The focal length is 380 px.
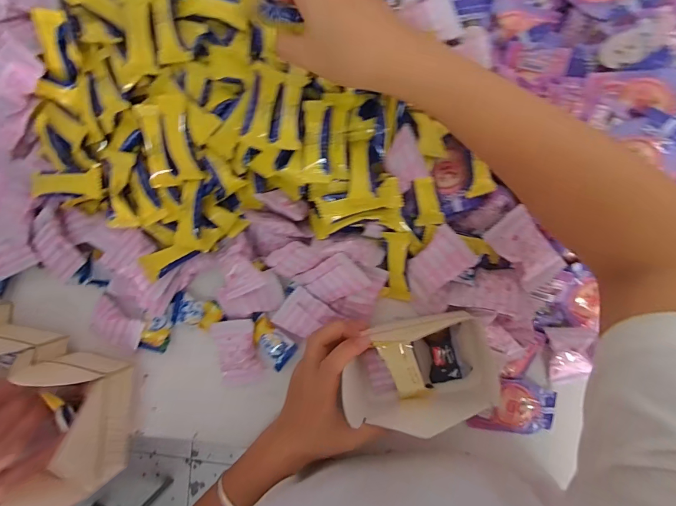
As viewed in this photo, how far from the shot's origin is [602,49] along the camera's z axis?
295 millimetres

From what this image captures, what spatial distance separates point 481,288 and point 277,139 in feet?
0.71

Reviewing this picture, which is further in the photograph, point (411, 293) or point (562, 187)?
point (411, 293)

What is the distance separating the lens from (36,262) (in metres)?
0.38

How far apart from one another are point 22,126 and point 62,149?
4.5 cm

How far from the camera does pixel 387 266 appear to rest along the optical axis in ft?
1.15

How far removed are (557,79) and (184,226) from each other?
33.6cm

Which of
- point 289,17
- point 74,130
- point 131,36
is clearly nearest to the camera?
point 289,17

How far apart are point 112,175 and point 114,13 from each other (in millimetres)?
128

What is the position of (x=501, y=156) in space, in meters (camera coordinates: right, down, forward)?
(0.105, -0.062, 0.245)

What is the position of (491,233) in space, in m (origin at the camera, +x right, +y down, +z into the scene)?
(0.131, -0.017, 0.325)

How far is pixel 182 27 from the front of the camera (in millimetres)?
319

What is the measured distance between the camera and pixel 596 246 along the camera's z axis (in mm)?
230

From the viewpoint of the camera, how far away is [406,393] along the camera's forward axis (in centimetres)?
33.5

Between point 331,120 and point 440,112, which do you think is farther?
point 331,120

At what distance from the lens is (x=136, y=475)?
3.759 ft

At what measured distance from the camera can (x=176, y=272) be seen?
367 millimetres

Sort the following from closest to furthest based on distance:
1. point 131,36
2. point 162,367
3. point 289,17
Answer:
point 289,17
point 131,36
point 162,367

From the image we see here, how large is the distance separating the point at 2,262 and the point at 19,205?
0.215 feet

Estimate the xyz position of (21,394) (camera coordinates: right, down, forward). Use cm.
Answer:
(-27.5, 12.3, 33.1)

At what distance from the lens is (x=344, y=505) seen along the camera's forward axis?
0.29m

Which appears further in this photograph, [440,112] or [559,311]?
[559,311]

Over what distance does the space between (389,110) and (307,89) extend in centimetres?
8.0
